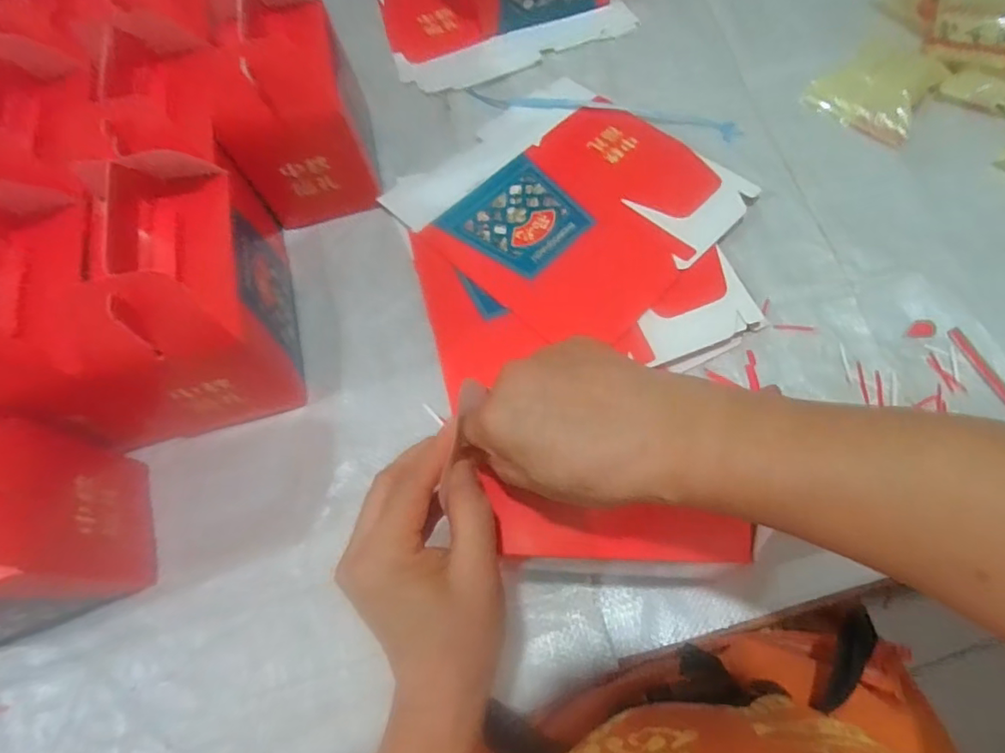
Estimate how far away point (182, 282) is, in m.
0.38
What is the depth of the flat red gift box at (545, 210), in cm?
57.1
